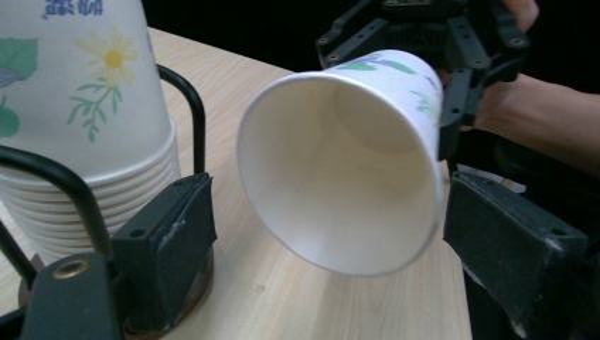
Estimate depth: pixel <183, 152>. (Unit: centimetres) 31.2 centimetres
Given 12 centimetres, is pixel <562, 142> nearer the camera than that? no
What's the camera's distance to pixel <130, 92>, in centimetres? 11.1 centimetres
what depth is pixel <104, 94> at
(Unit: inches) 4.1 inches
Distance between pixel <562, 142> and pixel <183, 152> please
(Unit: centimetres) 36.6 centimetres
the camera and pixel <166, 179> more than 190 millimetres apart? no
